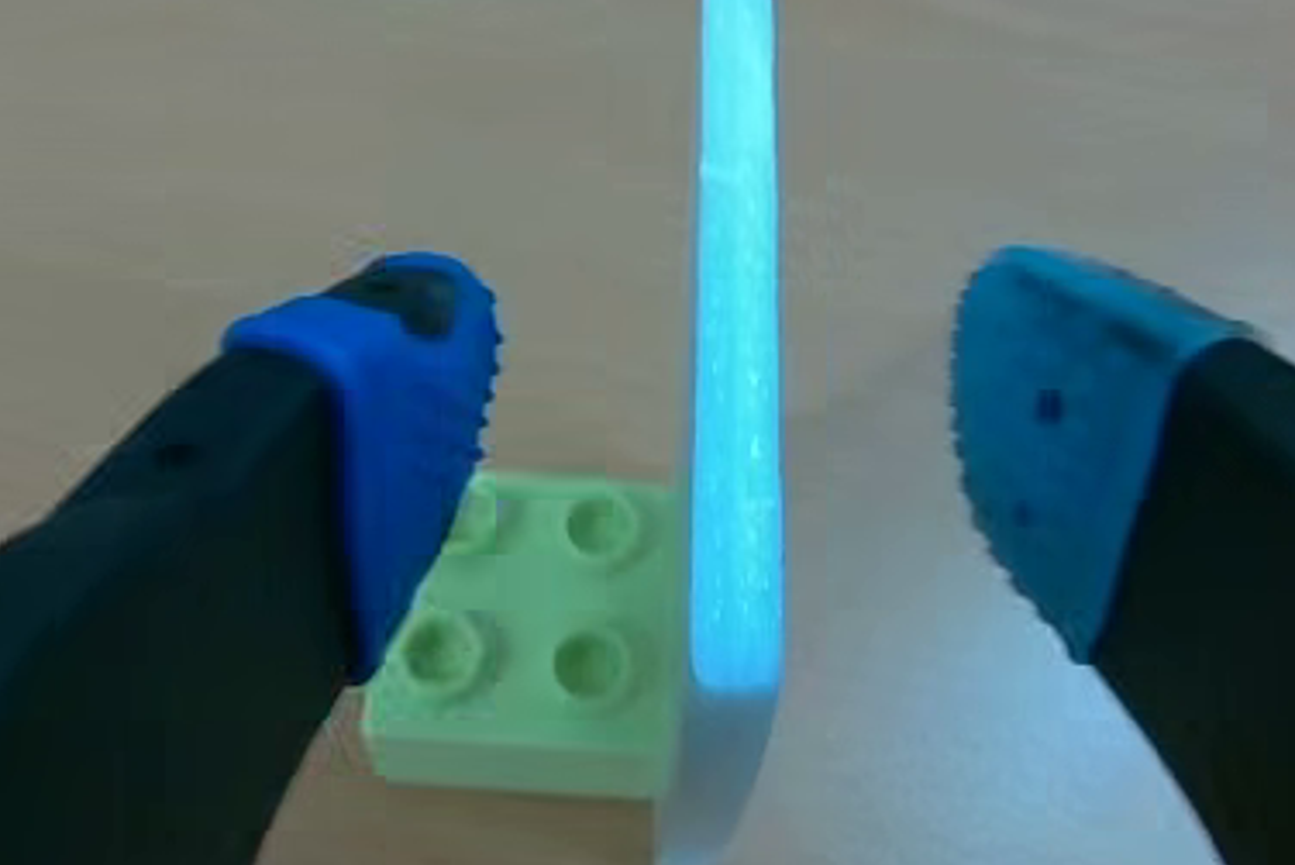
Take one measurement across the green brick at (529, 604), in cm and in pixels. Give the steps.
Real size ~ 3.5 cm
Endpoints: (515, 790), (539, 478)
Size in the image = sqrt((539 - 515)**2 + (790 - 478)**2) = 313 px
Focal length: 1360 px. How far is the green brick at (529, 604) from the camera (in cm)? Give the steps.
Distance from the camera = focal length * real size / size in the image = 1360 * 3.5 / 313 = 15.2 cm
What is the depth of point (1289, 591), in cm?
9.6
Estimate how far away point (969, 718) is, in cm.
16.7
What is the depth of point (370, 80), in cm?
22.2
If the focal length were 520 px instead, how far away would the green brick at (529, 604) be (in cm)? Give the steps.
Distance from the camera = focal length * real size / size in the image = 520 * 3.5 / 313 = 5.8 cm
